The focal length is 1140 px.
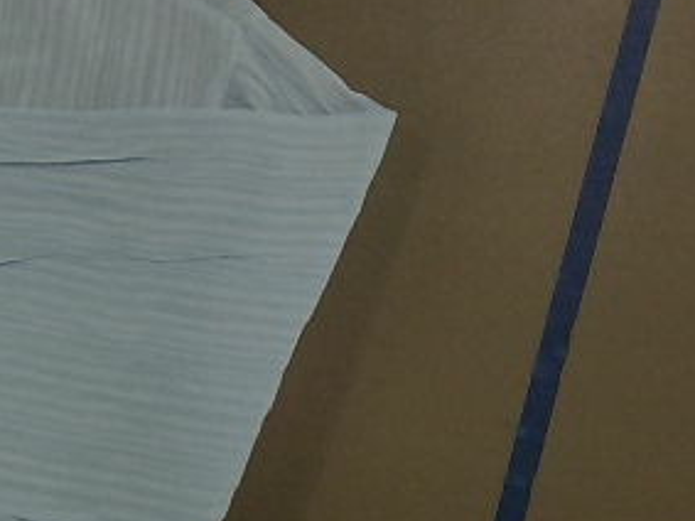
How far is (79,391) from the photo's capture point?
372 millimetres

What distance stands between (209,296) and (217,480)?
0.06 m

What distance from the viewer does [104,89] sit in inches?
15.46

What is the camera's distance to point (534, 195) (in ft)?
1.31

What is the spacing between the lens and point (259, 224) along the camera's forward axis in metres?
0.38

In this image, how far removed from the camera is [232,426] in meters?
0.37

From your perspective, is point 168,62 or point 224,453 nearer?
point 224,453

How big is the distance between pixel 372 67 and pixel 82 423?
15.8 centimetres

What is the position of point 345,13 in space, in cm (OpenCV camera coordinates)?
(-0.1, -8.6, 40.5)

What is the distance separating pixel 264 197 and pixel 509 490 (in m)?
0.13

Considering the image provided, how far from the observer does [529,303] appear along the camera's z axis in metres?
0.39

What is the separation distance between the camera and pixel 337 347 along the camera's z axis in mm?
386

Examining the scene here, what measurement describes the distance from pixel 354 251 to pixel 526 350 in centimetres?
6.8

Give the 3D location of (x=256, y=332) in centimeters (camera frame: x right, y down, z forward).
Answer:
(-3.0, 2.4, 37.5)

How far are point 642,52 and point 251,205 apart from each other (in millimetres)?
147

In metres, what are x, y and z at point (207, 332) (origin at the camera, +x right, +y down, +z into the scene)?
(-0.047, 0.024, 0.376)

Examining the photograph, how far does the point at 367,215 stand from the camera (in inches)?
15.53

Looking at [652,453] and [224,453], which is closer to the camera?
[224,453]

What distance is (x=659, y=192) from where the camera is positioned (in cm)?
40.3

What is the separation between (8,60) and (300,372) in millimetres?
148

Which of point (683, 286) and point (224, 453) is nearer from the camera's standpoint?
point (224, 453)
